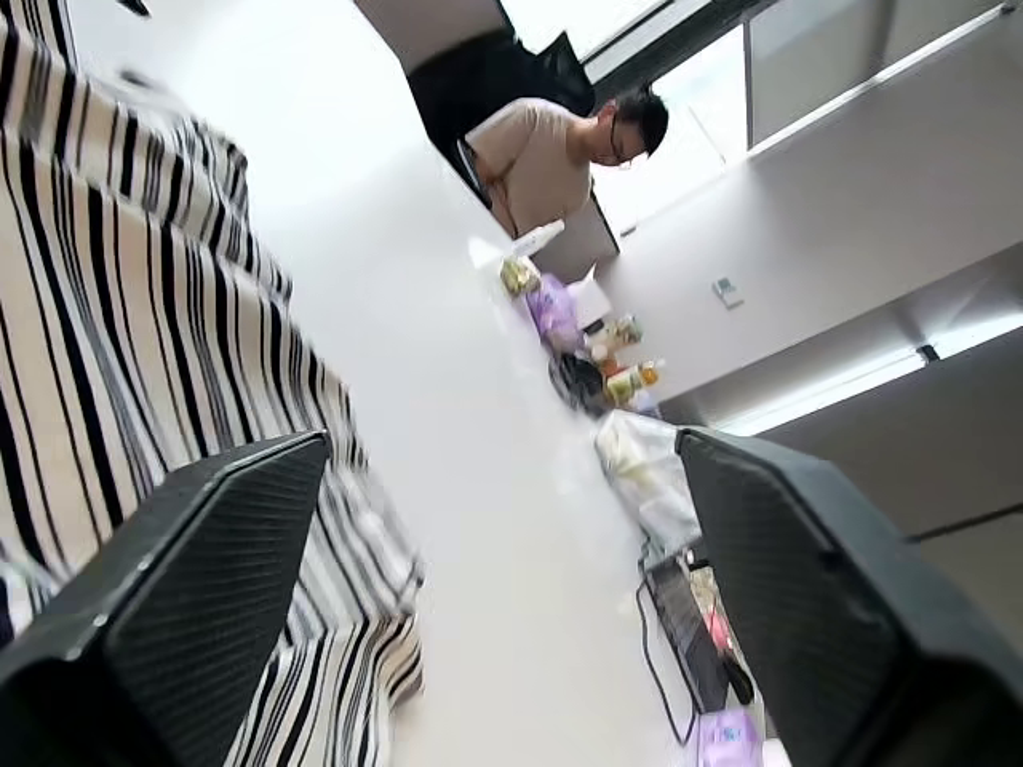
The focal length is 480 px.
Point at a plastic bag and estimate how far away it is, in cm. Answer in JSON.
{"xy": [644, 470], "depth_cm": 82.9}
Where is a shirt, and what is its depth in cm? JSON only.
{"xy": [520, 166], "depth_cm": 151.9}
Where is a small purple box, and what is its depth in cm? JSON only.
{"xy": [729, 742], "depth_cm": 57.8}
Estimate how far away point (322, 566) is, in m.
0.216
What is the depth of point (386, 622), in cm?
23.3
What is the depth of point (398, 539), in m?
0.270
